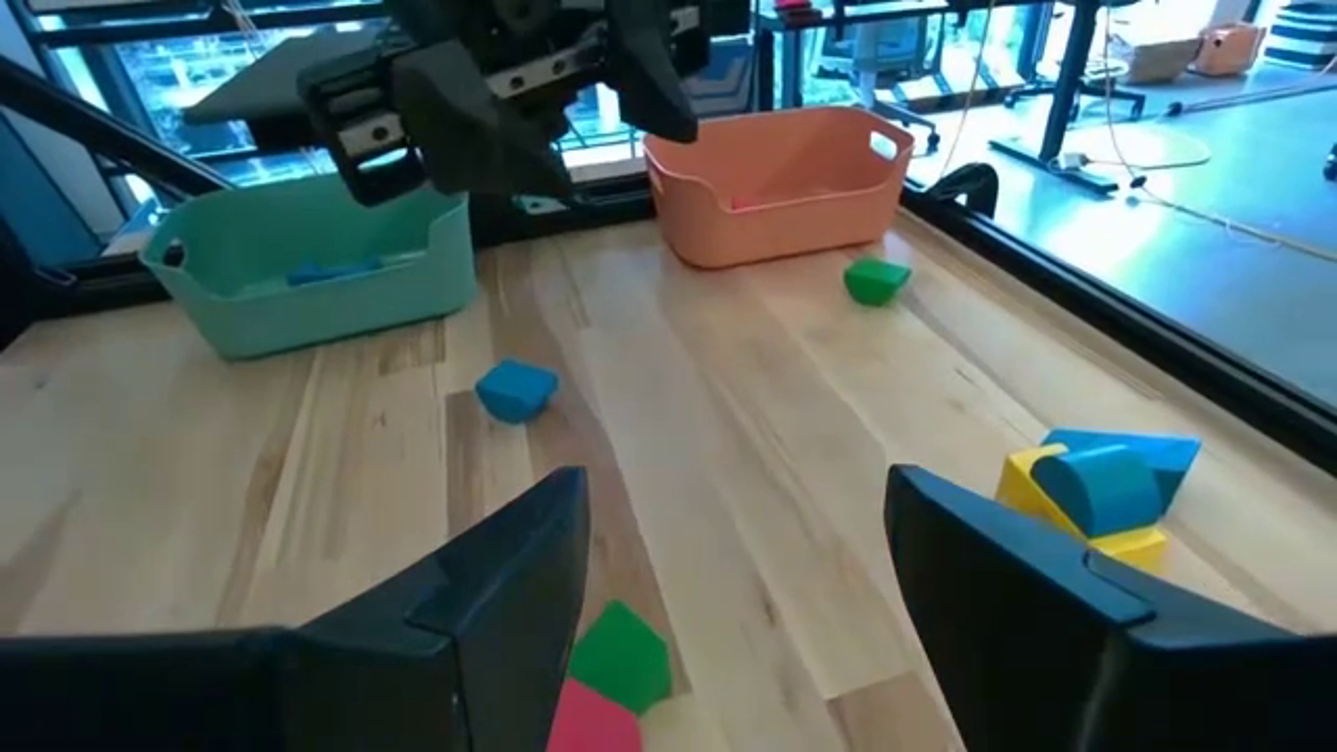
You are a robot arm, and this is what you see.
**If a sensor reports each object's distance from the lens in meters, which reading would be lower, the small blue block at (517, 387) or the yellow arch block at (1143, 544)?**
the yellow arch block

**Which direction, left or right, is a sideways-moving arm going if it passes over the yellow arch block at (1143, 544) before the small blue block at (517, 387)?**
left

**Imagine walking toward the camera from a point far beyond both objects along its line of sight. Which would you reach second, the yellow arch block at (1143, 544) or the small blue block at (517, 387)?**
the yellow arch block

